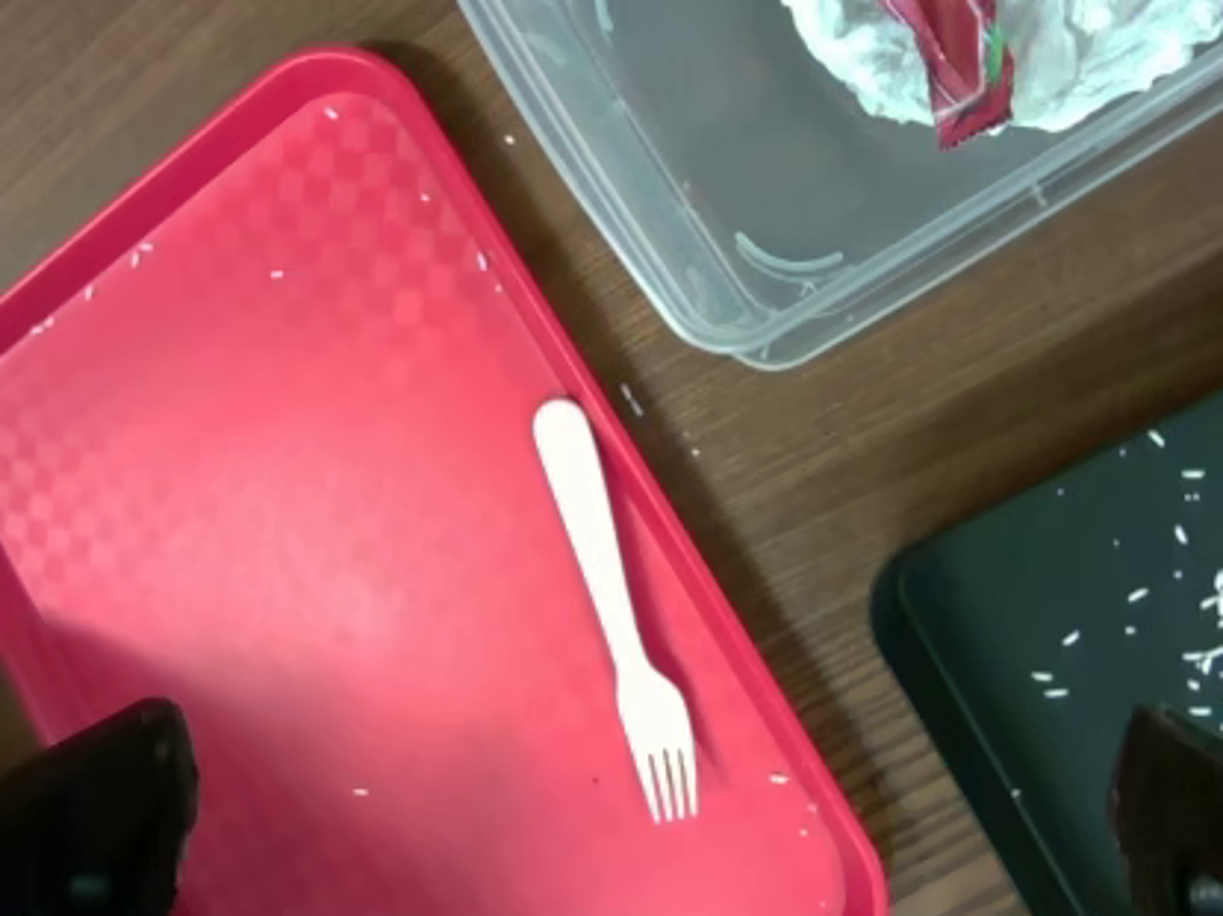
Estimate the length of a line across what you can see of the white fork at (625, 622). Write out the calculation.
Real span ≈ 16.5 cm
Endpoints: (557, 399), (685, 816)
Apparent span = √((685 − 557)² + (816 − 399)²) = 436 px
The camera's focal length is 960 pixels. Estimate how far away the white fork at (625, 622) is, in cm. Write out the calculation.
Distance from the camera = focal length × real span ÷ apparent span = 960 × 16.5 ÷ 436 = 36.3 cm
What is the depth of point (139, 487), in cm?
41.5
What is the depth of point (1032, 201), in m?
0.33
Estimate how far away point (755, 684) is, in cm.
34.6
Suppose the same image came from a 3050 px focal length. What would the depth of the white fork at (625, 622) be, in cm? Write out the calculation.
Distance from the camera = focal length × real span ÷ apparent span = 3050 × 16.5 ÷ 436 = 115.4 cm
